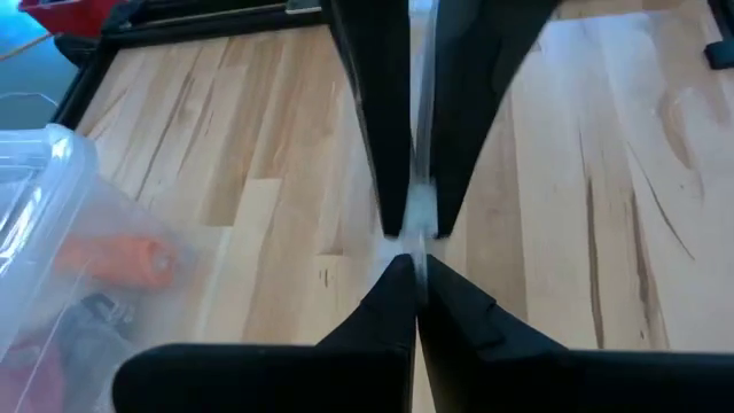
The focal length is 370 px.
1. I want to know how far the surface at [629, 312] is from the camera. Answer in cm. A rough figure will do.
Depth: 26 centimetres.
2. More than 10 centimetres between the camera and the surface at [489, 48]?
no
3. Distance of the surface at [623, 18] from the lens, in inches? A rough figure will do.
Estimated at 15 inches.
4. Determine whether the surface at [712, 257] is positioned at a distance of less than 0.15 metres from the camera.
no
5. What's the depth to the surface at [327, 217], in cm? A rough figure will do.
The depth is 34 centimetres.
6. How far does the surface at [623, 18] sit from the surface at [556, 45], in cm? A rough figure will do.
About 7 centimetres, straight-line.
